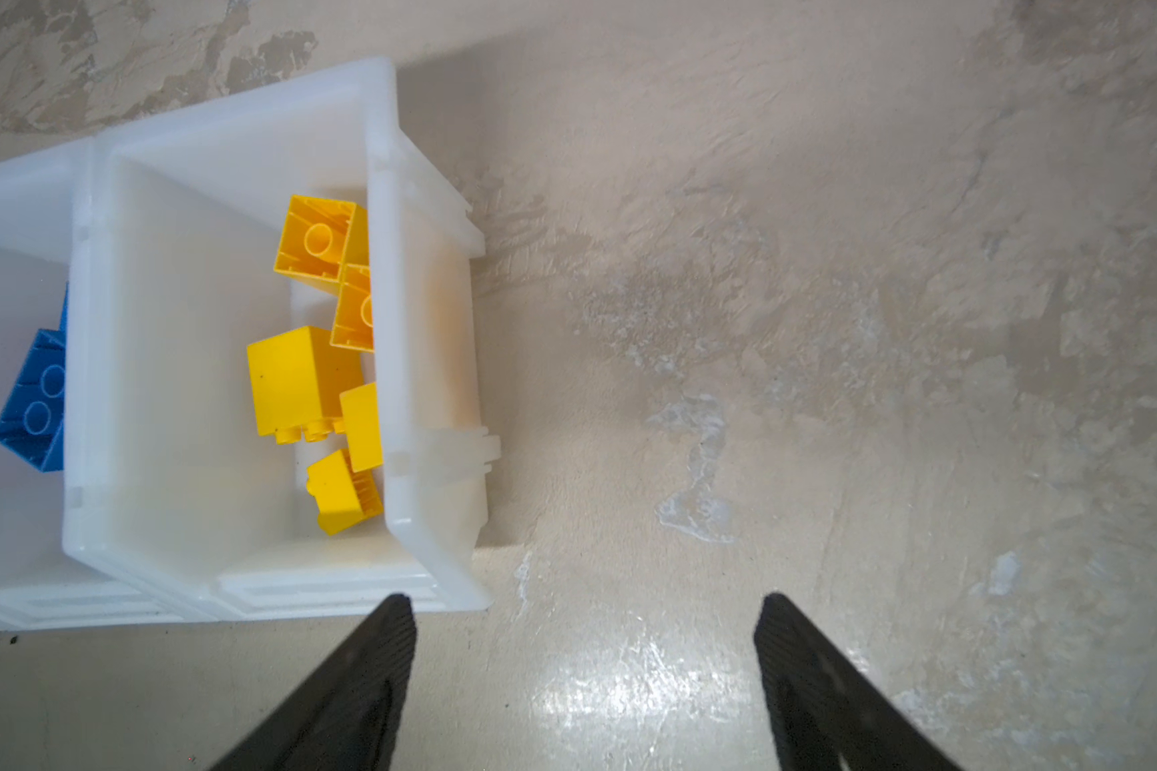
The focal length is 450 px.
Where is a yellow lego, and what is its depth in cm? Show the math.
Location: (301, 371)
Endpoints: (300, 328), (315, 440)
Size in the image = sqrt((315 - 300)^2 + (440 - 328)^2) = 113 px
Actual size ≈ 4.6 cm
Distance from the camera = focal length * actual size / size in the image = 450 * 4.6 / 113 = 18.3 cm
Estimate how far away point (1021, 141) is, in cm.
18.1
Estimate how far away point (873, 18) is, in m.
0.197
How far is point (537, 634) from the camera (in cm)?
20.0
